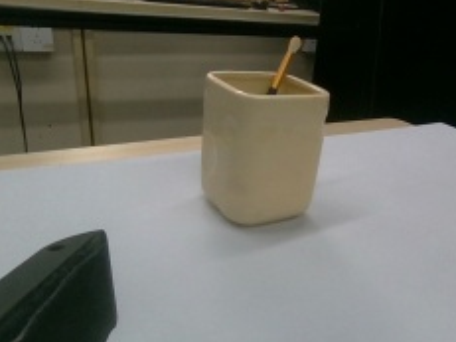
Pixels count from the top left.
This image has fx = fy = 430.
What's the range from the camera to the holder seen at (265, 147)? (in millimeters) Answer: 313 mm
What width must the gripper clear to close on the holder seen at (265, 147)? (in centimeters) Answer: 9.4 cm
